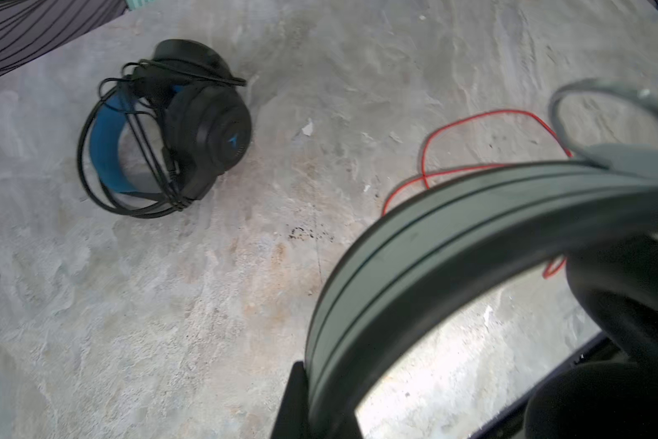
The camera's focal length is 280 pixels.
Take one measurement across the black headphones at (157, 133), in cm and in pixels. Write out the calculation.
Real span ≈ 24.7 cm
Edges: (92, 199), (226, 65)
Apparent span = sqrt((226 - 92)^2 + (199 - 65)^2) = 190 px
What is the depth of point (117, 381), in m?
0.33
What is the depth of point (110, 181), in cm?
34.0
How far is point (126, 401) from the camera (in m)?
0.32
